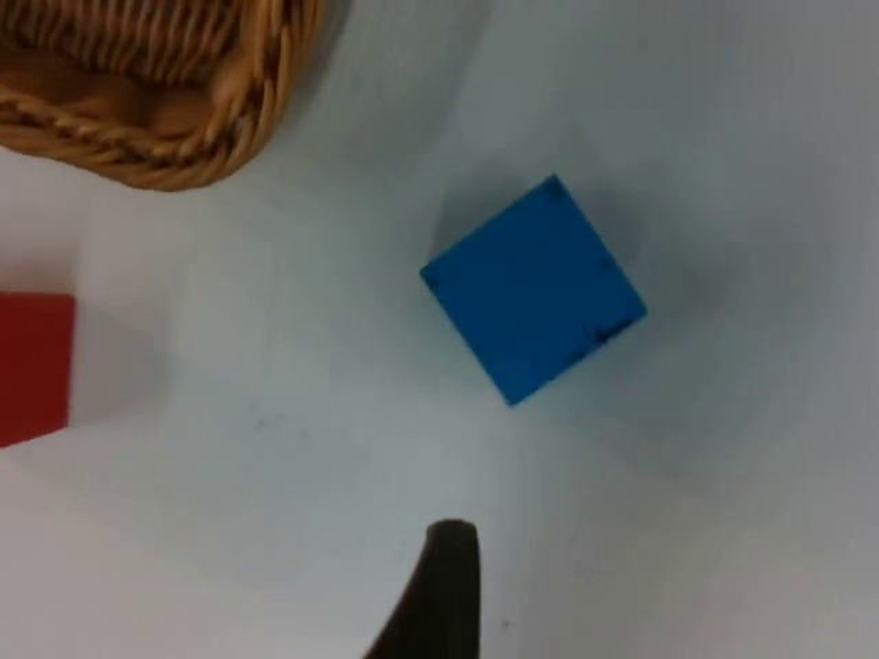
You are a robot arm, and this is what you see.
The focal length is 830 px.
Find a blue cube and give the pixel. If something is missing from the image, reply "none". 534,288
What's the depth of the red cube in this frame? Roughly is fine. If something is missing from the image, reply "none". ~28cm.
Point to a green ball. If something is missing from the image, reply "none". none
